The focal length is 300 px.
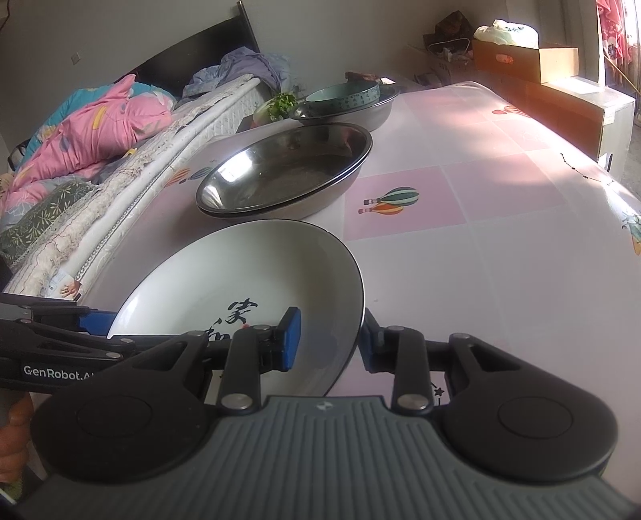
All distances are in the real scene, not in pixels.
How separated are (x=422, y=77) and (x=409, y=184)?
1673mm

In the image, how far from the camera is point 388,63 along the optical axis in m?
1.609

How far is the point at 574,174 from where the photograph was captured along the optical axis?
0.212 meters

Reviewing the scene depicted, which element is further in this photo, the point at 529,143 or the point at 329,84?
the point at 329,84

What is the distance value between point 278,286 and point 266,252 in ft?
0.085

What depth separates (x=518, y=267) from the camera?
0.547 feet

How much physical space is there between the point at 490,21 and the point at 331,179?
1605 millimetres

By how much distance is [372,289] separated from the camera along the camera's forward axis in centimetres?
19.2

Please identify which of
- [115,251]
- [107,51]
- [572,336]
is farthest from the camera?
[107,51]

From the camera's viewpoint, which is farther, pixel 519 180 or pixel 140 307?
pixel 519 180

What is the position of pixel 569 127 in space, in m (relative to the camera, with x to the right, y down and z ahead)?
(0.736, -0.350, 0.618)

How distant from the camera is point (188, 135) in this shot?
739 millimetres

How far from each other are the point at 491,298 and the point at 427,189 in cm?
12.9

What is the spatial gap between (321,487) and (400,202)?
0.790 ft

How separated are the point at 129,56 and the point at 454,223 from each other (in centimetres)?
237.9

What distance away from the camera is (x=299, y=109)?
0.409 m

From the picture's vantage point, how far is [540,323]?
13.3 centimetres

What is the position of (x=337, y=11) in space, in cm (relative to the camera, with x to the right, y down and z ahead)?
(8.5, -141.4, 140.3)

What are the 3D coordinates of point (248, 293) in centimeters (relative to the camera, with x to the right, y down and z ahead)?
(-4.9, 3.2, 18.8)

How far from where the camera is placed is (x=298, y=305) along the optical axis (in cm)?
16.8

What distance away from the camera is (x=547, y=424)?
4.0 cm

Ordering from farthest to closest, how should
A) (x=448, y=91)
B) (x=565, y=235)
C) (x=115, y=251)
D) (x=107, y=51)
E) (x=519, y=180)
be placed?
(x=107, y=51), (x=448, y=91), (x=115, y=251), (x=519, y=180), (x=565, y=235)
